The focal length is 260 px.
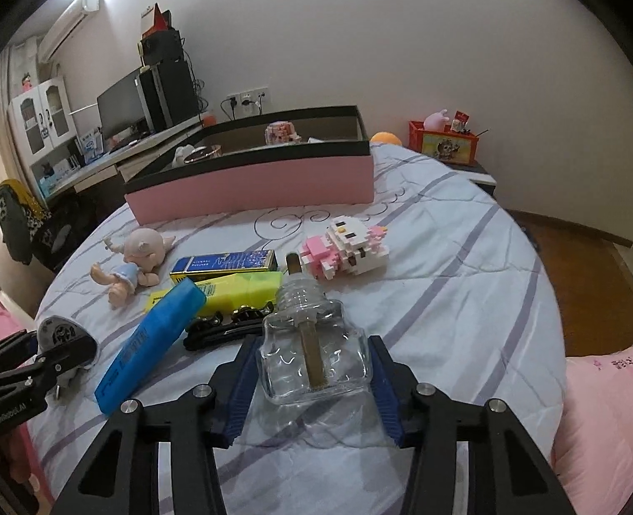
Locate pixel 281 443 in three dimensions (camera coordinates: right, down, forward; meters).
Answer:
(-0.015, 0.078, 0.087)

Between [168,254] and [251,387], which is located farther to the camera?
[168,254]

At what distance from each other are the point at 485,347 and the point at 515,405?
0.036m

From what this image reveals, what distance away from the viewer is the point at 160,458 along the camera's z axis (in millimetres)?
77

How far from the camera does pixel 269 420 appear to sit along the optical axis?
0.096 metres

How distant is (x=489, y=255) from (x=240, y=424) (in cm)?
18.5

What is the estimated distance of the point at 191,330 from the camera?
0.129m

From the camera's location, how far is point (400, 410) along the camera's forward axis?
0.212 ft

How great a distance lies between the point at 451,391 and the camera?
3.68 inches

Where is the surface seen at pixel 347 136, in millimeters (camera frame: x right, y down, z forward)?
(51, -196, 382)

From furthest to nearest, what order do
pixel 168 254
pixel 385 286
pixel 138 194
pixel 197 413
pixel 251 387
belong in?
pixel 138 194 → pixel 168 254 → pixel 385 286 → pixel 251 387 → pixel 197 413

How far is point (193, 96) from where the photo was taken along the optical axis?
1092mm

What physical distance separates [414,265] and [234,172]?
0.170 m

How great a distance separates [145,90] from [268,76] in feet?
2.094

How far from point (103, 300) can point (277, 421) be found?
18.7 centimetres

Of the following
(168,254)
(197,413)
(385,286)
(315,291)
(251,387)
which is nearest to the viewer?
(197,413)

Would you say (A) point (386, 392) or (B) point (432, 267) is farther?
(B) point (432, 267)

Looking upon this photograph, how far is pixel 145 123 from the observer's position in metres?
1.186

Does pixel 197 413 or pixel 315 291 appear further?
pixel 315 291

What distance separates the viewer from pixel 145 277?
0.173 meters

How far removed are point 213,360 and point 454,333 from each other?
12.9cm

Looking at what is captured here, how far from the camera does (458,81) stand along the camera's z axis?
93.9cm

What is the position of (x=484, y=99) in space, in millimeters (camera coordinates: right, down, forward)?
(895, -865, 961)
